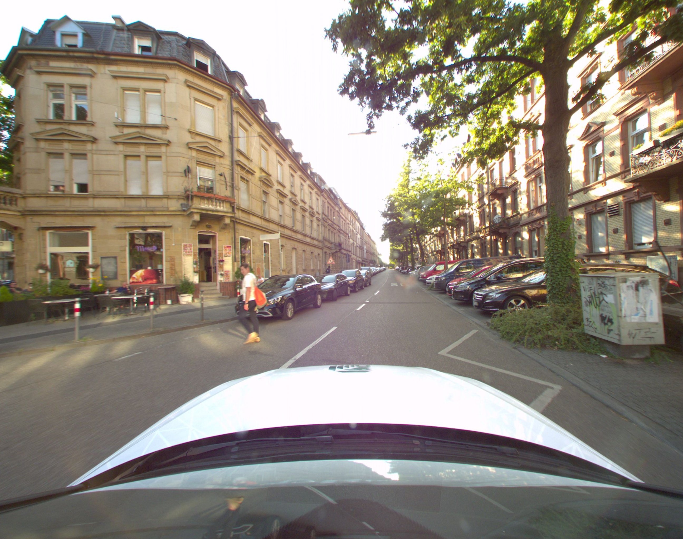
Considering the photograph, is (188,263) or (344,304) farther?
(188,263)

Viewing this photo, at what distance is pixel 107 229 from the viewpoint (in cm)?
1295

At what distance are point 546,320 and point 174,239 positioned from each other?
15557 mm

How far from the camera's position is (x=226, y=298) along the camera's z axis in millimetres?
14246

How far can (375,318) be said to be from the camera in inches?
318

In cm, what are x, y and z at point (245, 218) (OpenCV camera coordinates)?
(-660, -324, 1676)

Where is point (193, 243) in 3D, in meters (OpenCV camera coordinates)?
(-8.26, -1.29, 13.76)

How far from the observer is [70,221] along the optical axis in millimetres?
12734

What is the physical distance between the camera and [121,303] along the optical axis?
974 cm

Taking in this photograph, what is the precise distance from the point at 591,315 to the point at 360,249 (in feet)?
244

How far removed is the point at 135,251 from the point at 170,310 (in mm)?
4731

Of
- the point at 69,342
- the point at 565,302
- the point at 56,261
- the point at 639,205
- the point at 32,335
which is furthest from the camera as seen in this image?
the point at 56,261

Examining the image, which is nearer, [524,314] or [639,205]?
[524,314]

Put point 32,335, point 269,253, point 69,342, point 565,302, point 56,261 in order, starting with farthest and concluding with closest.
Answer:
point 269,253
point 56,261
point 32,335
point 69,342
point 565,302

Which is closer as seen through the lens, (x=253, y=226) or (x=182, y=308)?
(x=182, y=308)

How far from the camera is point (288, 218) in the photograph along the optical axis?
2385 centimetres

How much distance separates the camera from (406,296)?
14382 mm

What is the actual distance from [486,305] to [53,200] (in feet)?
65.1

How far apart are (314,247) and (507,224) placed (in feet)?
66.7

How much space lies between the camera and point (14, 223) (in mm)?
12342

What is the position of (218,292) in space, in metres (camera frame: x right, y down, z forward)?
(-7.24, 1.40, 14.53)

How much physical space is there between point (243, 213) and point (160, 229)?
4.71 meters

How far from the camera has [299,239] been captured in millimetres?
25703
